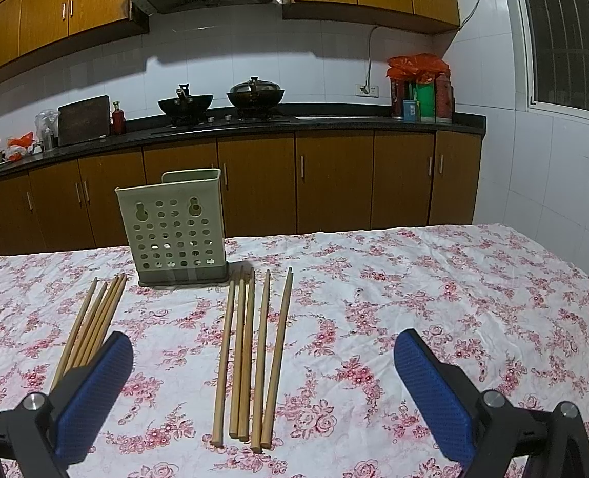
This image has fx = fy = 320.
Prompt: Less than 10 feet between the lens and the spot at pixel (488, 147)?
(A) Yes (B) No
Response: A

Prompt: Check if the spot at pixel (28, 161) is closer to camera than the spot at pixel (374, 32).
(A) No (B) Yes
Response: B

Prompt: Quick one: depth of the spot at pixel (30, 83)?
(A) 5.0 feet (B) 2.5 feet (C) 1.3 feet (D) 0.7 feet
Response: A

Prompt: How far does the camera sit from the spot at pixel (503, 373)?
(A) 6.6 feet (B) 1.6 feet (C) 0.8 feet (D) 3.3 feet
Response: C

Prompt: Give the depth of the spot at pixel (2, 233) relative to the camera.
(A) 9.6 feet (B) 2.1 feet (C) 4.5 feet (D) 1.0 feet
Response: C

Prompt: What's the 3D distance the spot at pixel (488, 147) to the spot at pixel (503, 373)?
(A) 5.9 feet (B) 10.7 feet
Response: A

